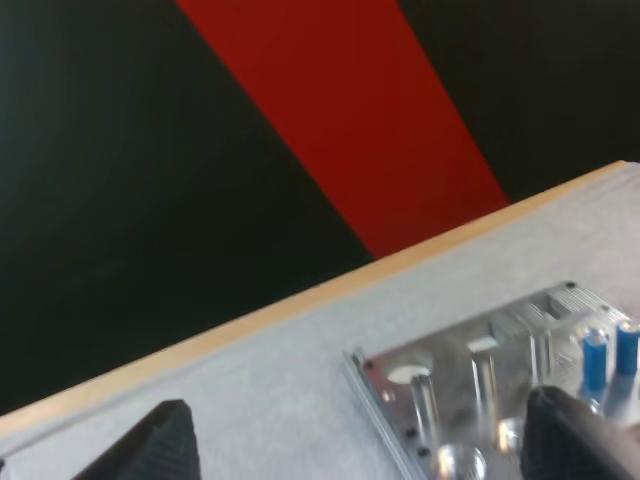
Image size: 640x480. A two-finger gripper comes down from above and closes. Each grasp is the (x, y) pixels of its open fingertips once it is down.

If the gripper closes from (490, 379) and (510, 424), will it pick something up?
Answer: No

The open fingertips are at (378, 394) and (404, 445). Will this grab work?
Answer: No

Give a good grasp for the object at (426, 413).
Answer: [[407, 412], [442, 402]]

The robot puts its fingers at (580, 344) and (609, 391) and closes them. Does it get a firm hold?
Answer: Yes

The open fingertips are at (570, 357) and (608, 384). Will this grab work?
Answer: Yes

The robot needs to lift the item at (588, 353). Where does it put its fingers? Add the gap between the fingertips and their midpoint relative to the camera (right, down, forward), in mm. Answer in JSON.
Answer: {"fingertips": [[576, 370], [615, 368]], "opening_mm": 29, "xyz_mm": [212, 95, 495]}

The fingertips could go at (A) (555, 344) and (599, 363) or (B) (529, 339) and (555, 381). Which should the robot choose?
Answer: B

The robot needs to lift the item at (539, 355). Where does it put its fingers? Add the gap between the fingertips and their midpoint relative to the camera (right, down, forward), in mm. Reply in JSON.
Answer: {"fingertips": [[521, 378], [560, 342]], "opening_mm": 55, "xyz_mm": [176, 92, 518]}

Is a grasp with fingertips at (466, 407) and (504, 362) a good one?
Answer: Yes

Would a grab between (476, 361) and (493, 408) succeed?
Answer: Yes

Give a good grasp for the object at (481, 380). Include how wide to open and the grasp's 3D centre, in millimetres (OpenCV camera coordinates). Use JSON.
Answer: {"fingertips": [[459, 386], [511, 381]], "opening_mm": 42, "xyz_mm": [126, 110, 509]}

